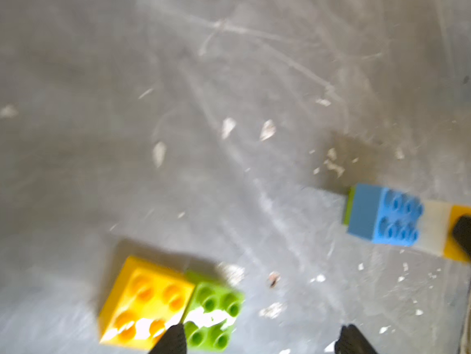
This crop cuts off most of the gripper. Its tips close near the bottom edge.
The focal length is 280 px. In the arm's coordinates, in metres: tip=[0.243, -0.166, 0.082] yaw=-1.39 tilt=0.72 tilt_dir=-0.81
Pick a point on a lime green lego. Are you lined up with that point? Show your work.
Lime green lego: pixel (213, 310)
Spot straight below the gripper: (191, 279)
Offset right in the image ≈ 0.008 m
Offset up in the image ≈ -0.016 m
Image right, in the arm's axes = (cos(yaw), sin(yaw)) = (cos(-1.39), sin(-1.39)) = (0.180, -0.984)
Image up, in the arm's axes = (-sin(yaw), cos(yaw)) = (0.984, 0.180)
Move = offset right × image right + offset up × image up = 0.008 × (0.180, -0.984) + (-0.016) × (0.984, 0.180) = (-0.014, -0.011) m
Goal = tip + move = (0.243, -0.166) + (-0.014, -0.011) = (0.229, -0.177) m
Length of the move = √((-0.014)² + (-0.011)²) = 0.018 m
Lined up (within 0.02 m)? 0.018 < 0.02, so yes
